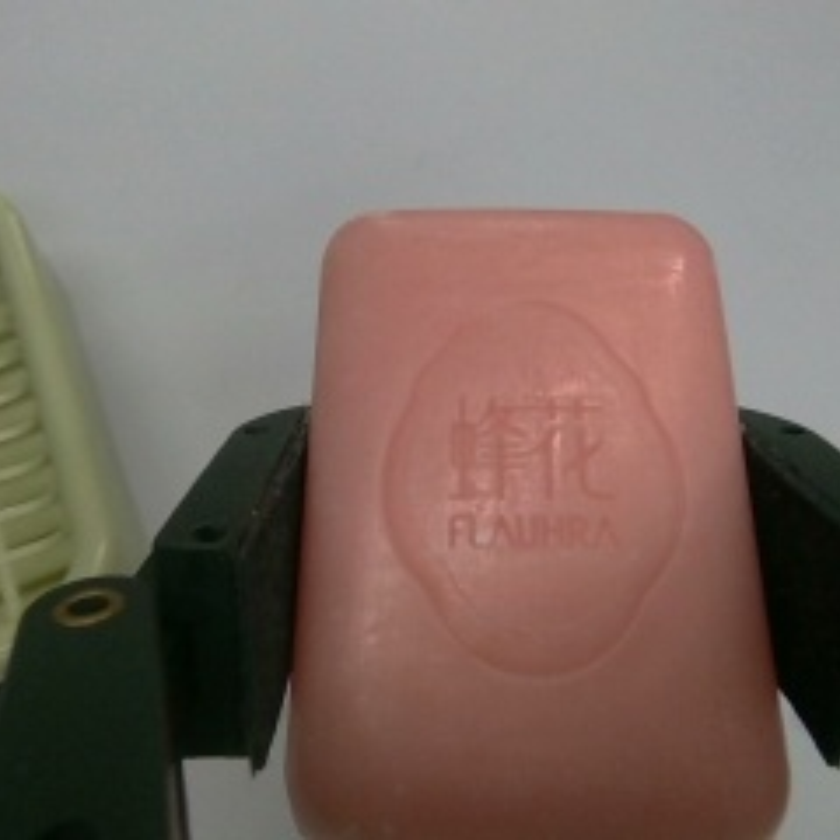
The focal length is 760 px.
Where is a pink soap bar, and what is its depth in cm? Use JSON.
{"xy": [533, 698], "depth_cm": 6.8}
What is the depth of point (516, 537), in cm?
7.2
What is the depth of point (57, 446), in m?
0.155
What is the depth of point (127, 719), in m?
0.052
